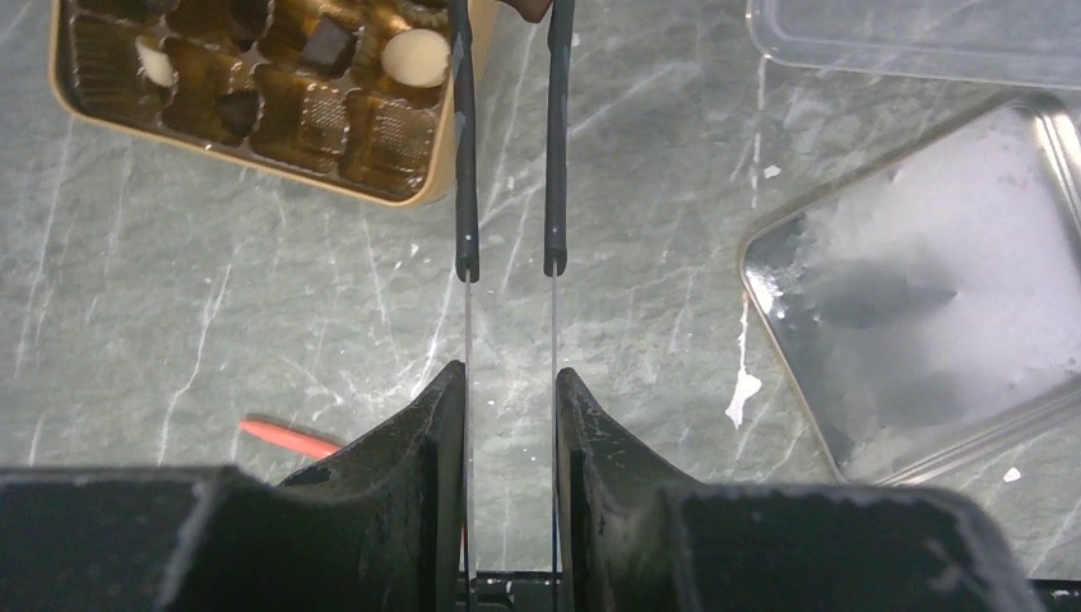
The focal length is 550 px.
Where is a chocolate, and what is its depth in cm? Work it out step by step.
Pixel: (332, 41)
Opposite edges: (310, 37), (350, 59)
Size in pixels = √((350 - 310)² + (59 - 37)²) = 46 px
True size ≈ 2.1 cm
Depth = focal length · true size / size in pixels = 550 · 2.1 / 46 = 25.1 cm
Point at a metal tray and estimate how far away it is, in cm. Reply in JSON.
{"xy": [913, 274], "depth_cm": 31.3}
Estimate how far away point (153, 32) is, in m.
0.248
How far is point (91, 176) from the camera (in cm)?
31.5
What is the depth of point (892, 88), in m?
0.293
